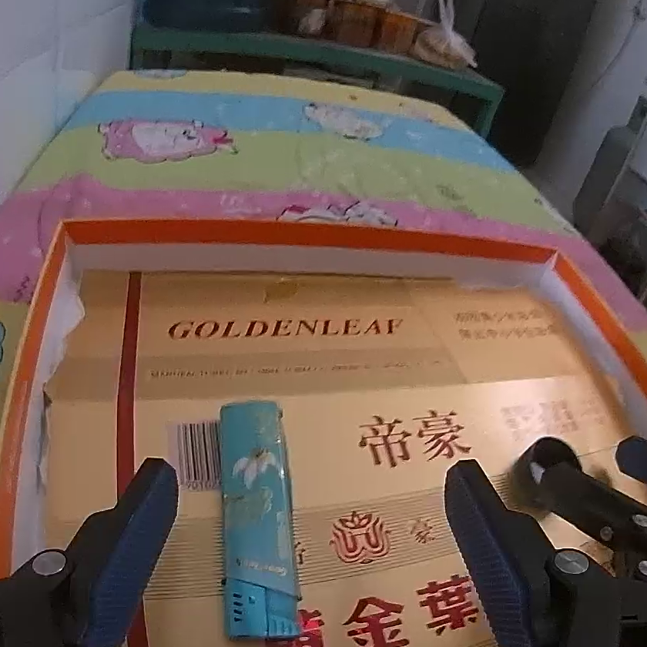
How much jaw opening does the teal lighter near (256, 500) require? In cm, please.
2.2 centimeters
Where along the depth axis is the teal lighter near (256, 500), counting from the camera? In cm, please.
14.6 centimeters
